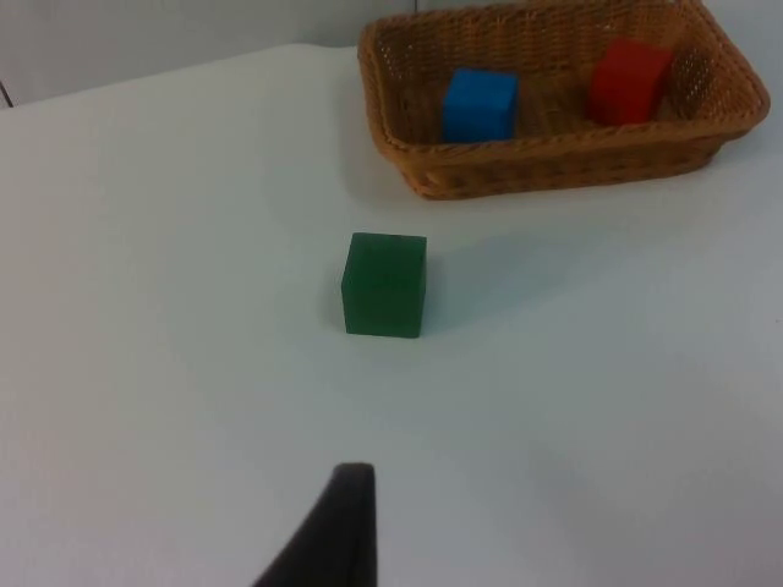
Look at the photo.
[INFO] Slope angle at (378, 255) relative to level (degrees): 0 degrees
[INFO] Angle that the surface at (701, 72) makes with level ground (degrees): 73 degrees
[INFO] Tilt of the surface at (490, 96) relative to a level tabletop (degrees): 1 degree
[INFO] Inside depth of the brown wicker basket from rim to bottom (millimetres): 55 mm
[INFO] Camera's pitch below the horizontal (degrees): 49 degrees
